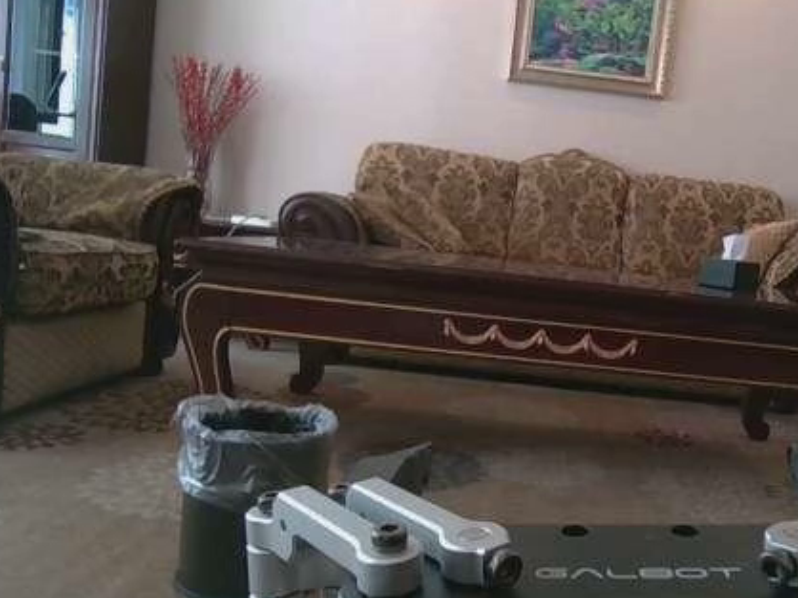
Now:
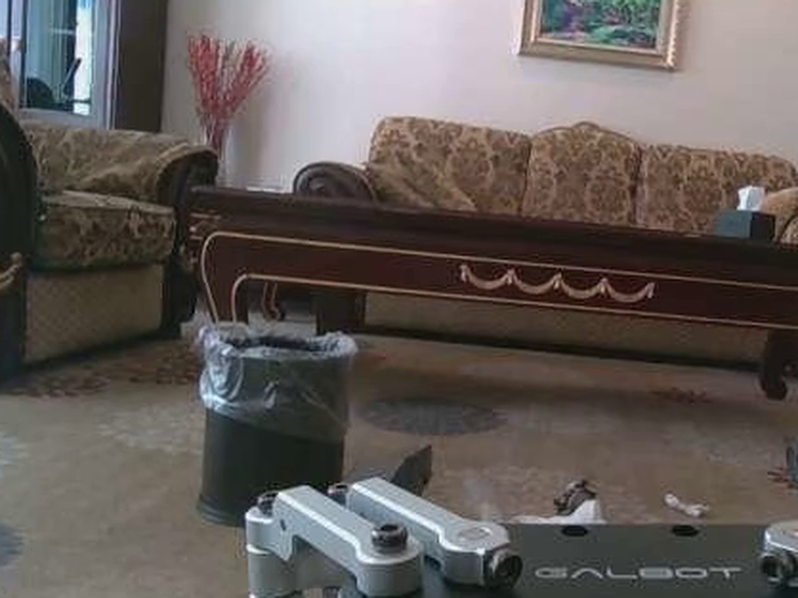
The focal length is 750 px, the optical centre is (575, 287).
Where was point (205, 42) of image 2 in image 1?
[192, 65]
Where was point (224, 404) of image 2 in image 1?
[201, 488]
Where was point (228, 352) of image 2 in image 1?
[206, 435]
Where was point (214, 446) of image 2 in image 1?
[191, 527]
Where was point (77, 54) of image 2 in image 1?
[62, 68]
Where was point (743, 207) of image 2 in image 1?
[728, 255]
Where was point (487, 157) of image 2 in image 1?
[475, 185]
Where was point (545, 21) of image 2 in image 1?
[534, 48]
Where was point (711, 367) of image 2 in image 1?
[695, 402]
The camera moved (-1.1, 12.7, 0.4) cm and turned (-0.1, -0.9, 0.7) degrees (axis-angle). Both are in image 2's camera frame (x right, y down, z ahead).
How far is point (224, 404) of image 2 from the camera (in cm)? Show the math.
In image 1: (201, 488)
Lens distortion: small
With the camera's turn undone = (201, 488) rotated by (0.1, 0.9, -0.7) degrees = (218, 490)
Shift in y = 490 - 404 = 86 px
Pixels from centre = 490 - 287 = 203 px
Depth = (focal length * move down - pixels from centre * move ahead) / shift = (750 * 12.7 - 203 * 0.4) / 86 = (9525 - 81.2) / 86 = 9443.8 / 86 = 109.8 cm
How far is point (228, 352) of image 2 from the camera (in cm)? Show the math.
In image 1: (206, 435)
Lens distortion: small
With the camera's turn undone = (206, 435) rotated by (0.1, 0.9, -0.7) degrees = (222, 437)
Shift in y = 437 - 352 = 85 px
Pixels from centre = 437 - 287 = 150 px
Depth = (focal length * move down - pixels from centre * move ahead) / shift = (750 * 12.7 - 150 * 0.4) / 85 = (9525 - 60) / 85 = 9465 / 85 = 111.4 cm
